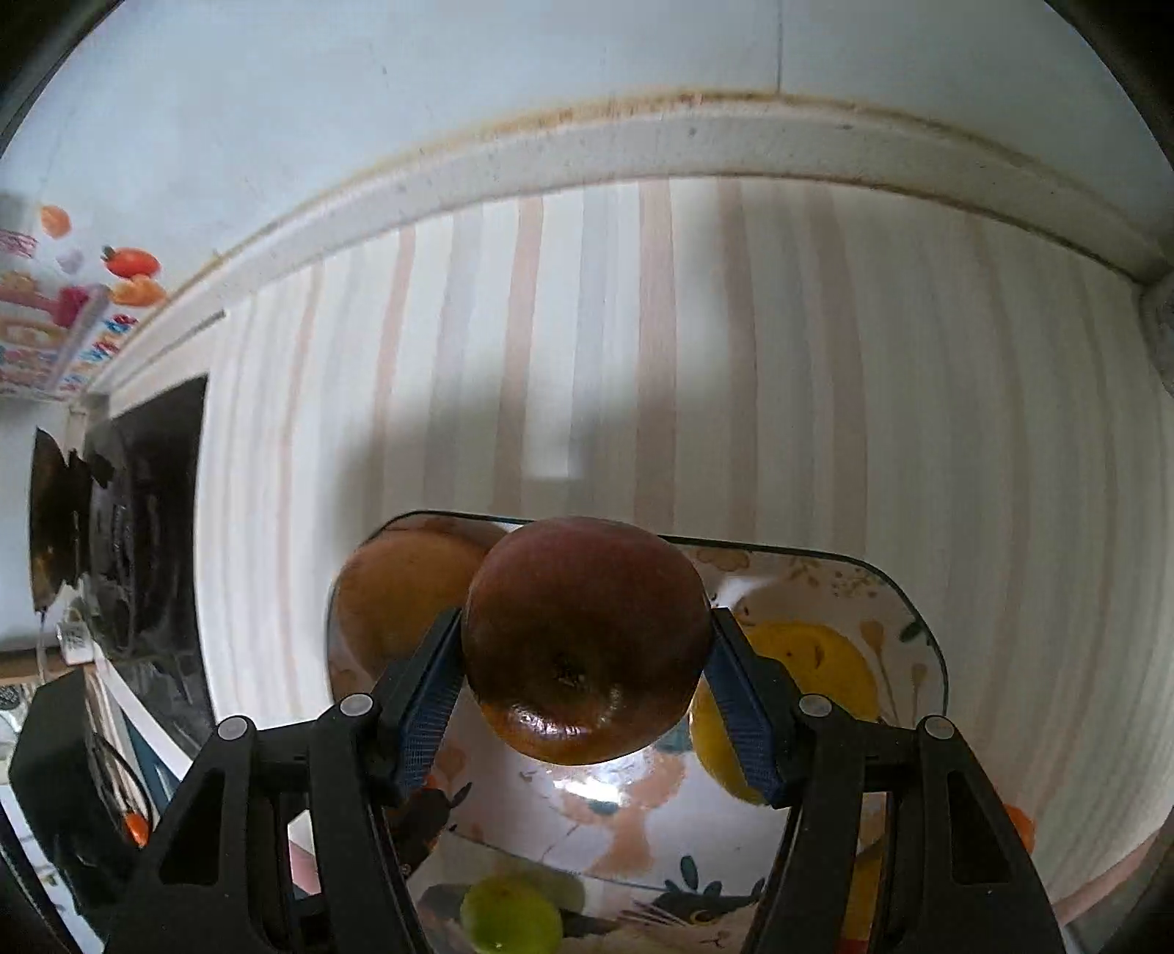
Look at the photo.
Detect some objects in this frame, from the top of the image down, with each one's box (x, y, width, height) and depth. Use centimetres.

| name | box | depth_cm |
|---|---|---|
| white patterned tray | [328, 512, 620, 383] | 16.6 |
| brown round fruit | [462, 517, 250, 248] | 8.7 |
| brown round fruit | [334, 530, 151, 148] | 13.6 |
| yellow lemon | [689, 621, 190, 183] | 11.4 |

